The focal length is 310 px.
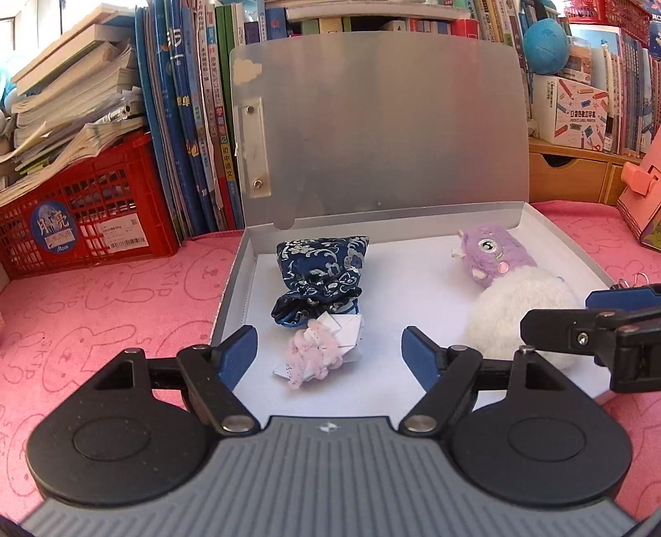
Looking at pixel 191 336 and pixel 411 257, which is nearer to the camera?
pixel 191 336

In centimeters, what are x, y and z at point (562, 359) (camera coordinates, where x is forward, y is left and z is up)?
(13.8, -13.7, -5.9)

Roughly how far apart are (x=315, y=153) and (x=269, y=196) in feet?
0.20

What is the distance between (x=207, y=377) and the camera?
3.05 inches

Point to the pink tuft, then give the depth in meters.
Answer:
(312, 355), 0.175 meters

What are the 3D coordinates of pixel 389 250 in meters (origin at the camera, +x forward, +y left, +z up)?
(0.283, -0.055, 0.009)

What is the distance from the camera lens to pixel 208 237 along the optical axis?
332mm

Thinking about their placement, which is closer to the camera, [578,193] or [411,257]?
[411,257]

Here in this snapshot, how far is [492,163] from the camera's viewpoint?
289 mm

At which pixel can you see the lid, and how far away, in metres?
(380, 123), 0.277 metres

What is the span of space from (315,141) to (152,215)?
18.8cm

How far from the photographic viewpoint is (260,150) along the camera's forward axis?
0.28m

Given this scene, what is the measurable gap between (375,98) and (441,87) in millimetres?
71

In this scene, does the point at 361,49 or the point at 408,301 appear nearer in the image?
the point at 408,301

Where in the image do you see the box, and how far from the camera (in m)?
(413, 275), 0.250 m

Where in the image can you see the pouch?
(321, 268)

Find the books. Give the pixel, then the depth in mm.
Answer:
[199, 123], 270 mm

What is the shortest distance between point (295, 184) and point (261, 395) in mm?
195

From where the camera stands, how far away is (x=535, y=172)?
32.2 cm

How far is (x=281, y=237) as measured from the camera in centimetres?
28.9

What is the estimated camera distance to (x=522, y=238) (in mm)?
281

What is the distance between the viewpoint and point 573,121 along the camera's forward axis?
0.29 meters
